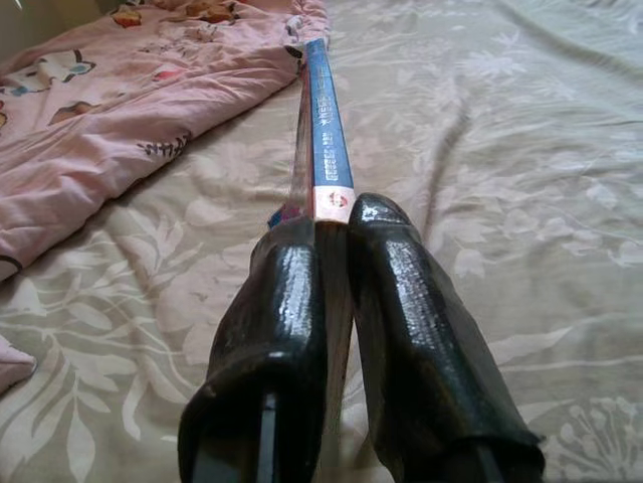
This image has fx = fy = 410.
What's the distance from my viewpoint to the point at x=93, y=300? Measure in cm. Approx. 33 cm
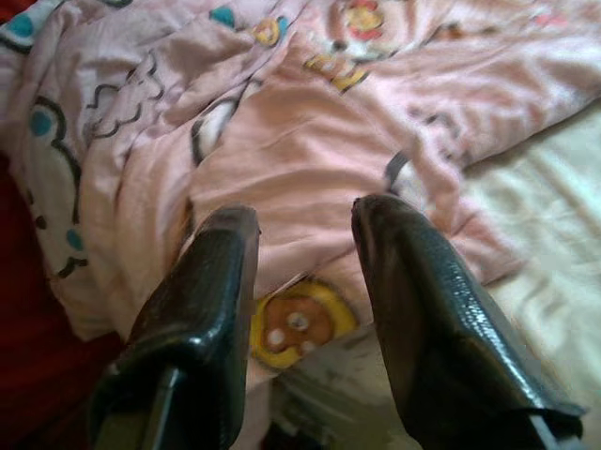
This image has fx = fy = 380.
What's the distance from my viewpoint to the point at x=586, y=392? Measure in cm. Approx. 24 cm
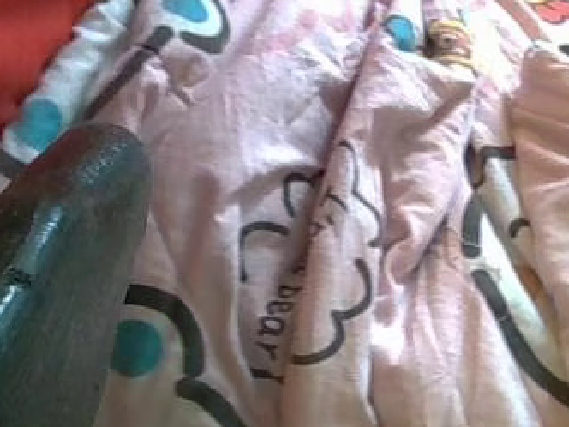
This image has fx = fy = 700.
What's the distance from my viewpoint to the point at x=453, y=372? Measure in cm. Approx. 34 cm
